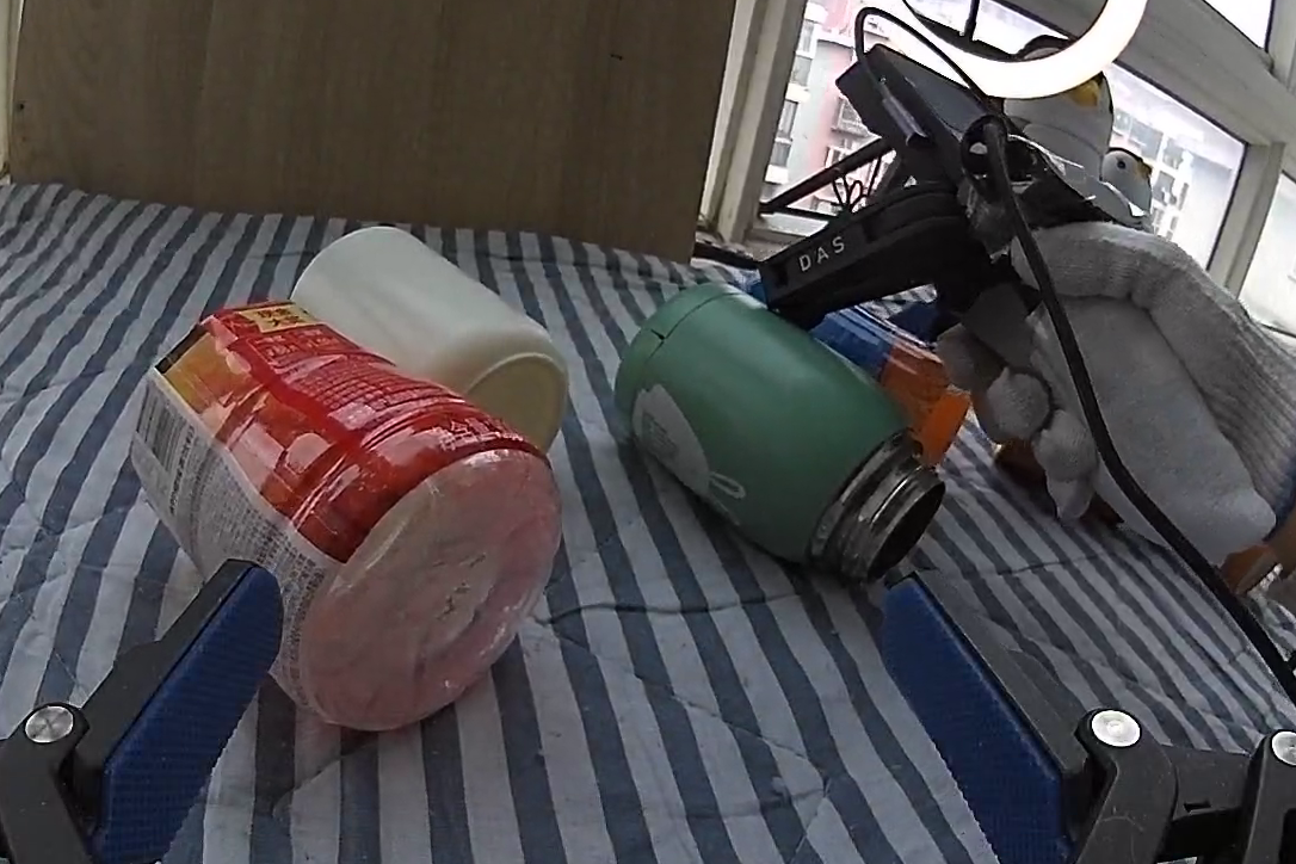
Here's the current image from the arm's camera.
Between the striped bedcover located at (678,826) and the green flask located at (761,426), the one lying at greater depth is the green flask.
The green flask located at (761,426) measures 7.2 cm across.
The distance from the camera to the white cup located at (439,331) is 22.9 cm.
The camera's distance to the red-labelled plastic jar located at (344,492) comes out to 13.3 cm.
The direct distance between the striped bedcover located at (678,826) and the white cup located at (439,331) works out to 16.0 cm.
